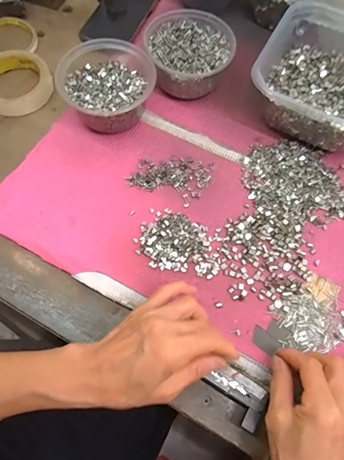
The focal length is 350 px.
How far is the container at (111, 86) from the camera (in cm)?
44.1
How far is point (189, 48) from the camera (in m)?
0.443
